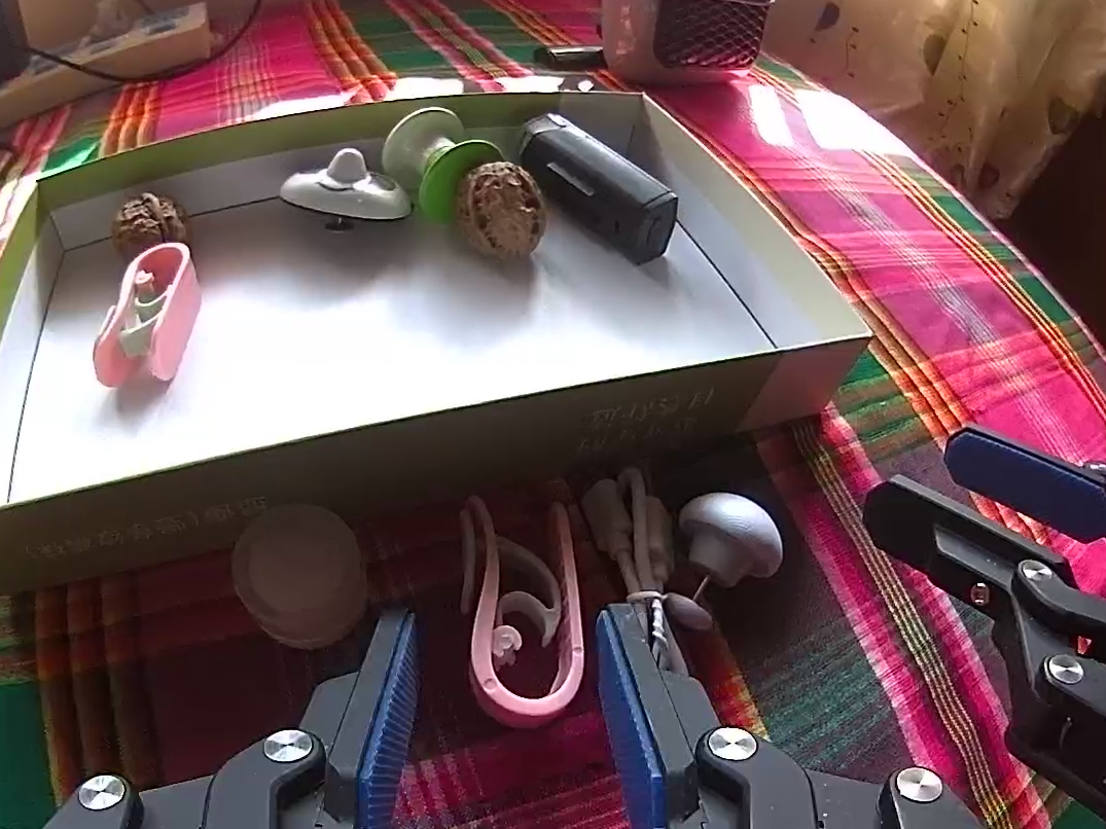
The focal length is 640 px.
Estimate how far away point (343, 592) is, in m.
0.121
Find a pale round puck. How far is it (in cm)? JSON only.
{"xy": [296, 564], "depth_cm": 12.0}
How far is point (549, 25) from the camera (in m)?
0.379
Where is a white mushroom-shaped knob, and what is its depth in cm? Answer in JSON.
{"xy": [737, 541], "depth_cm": 12.9}
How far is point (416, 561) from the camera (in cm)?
14.3
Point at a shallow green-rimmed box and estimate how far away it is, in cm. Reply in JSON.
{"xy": [370, 369], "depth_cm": 17.2}
